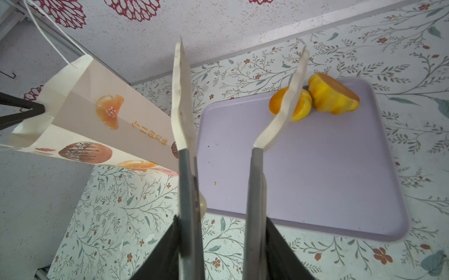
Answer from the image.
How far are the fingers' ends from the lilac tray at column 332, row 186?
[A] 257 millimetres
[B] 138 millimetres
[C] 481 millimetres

A

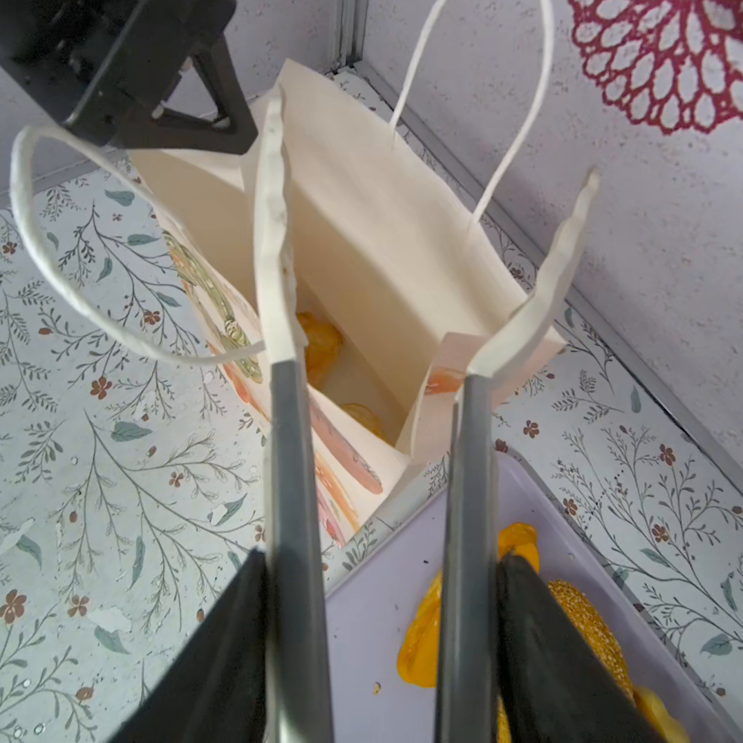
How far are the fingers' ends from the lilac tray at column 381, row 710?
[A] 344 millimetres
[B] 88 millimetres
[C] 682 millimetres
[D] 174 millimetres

A

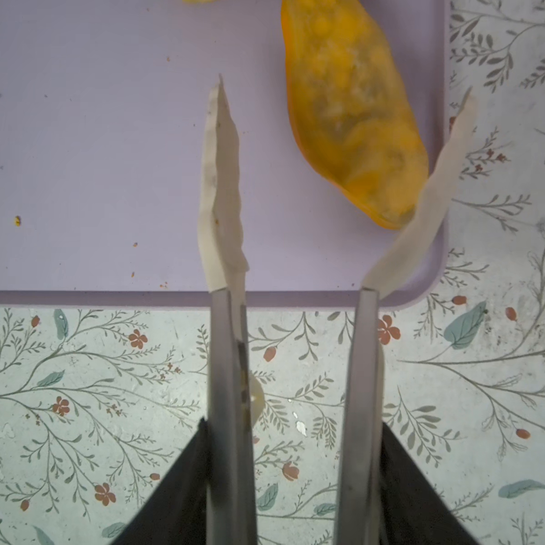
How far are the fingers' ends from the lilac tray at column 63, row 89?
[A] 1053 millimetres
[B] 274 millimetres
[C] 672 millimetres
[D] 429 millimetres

B

